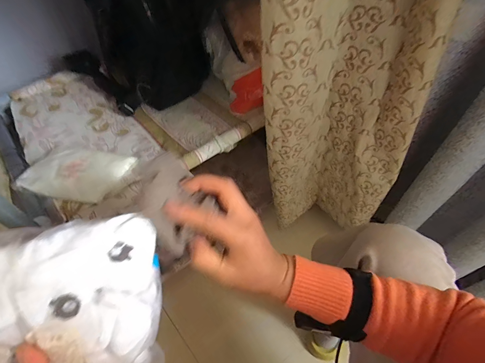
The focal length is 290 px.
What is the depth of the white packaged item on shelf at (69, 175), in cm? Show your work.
Edge pixels: (28, 167), (131, 182)
True size ≈ 17.6 cm
Apparent size = √((131 - 28)² + (182 - 167)²) = 104 px
Distance from the camera = focal length × true size / apparent size = 290 × 17.6 / 104 = 49.1 cm
